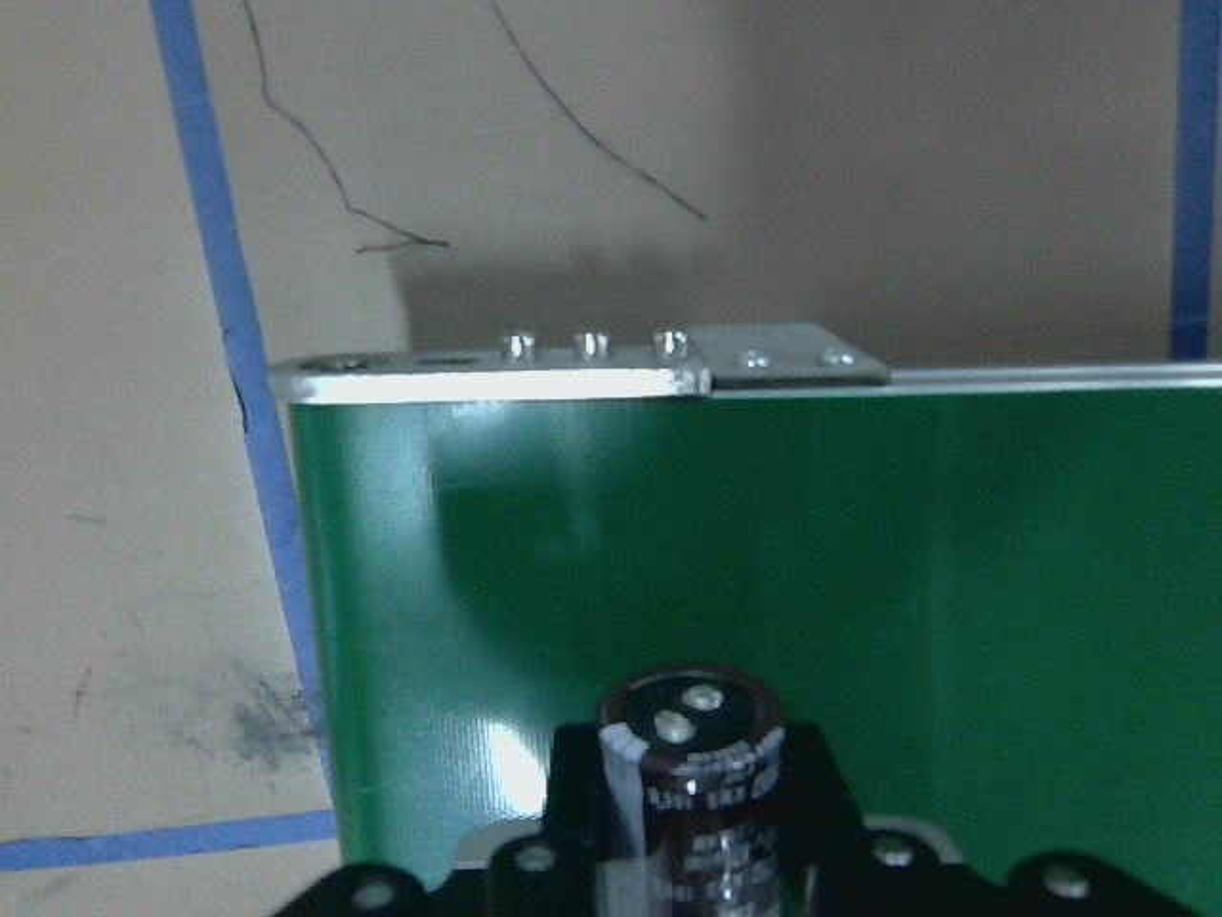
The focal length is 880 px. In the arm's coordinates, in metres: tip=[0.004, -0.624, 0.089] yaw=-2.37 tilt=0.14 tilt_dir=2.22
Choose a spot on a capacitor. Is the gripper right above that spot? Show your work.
Capacitor: pixel (692, 784)
Going straight down, the gripper lands at: (684, 778)
Error right in the image ≈ -0.001 m
Error up in the image ≈ 0.016 m
Image right, in the arm's axes = (cos(yaw), sin(yaw)) = (cos(-2.37), sin(-2.37)) = (-0.717, -0.697)
Image up, in the arm's axes = (-sin(yaw), cos(yaw)) = (0.697, -0.717)
Move = error right × image right + error up × image up = -0.001 × (-0.717, -0.697) + 0.016 × (0.697, -0.717) = (0.012, -0.011) m
Goal = tip + move = (0.004, -0.624) + (0.012, -0.011) = (0.016, -0.635) m
Distance to move = √(0.012² + (-0.011)²) = 0.016 m
Lined up (within 0.02 m)? 0.016 < 0.02, so yes
